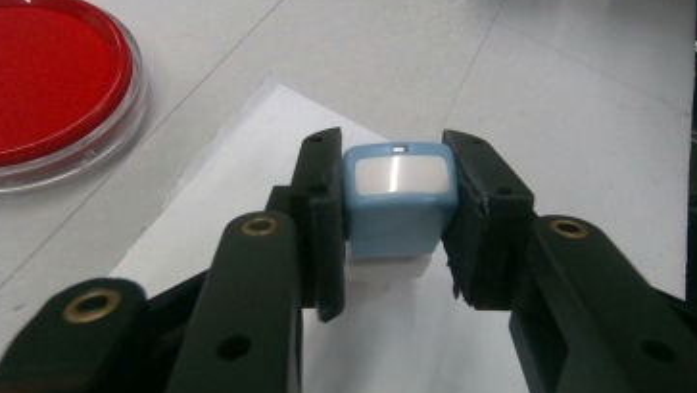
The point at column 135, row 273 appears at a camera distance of 0.122 meters.
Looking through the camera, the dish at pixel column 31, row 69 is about 0.138 meters away.
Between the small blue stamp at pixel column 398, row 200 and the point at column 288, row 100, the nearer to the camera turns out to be the small blue stamp at pixel column 398, row 200.
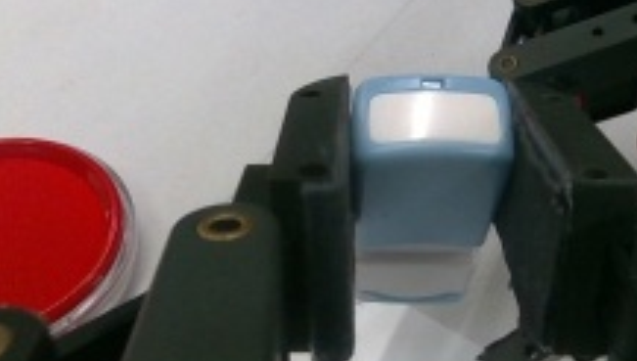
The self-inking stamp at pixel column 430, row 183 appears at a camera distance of 0.106 meters.
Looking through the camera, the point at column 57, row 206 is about 0.206 meters away.
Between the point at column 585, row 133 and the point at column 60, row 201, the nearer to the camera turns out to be the point at column 585, row 133.
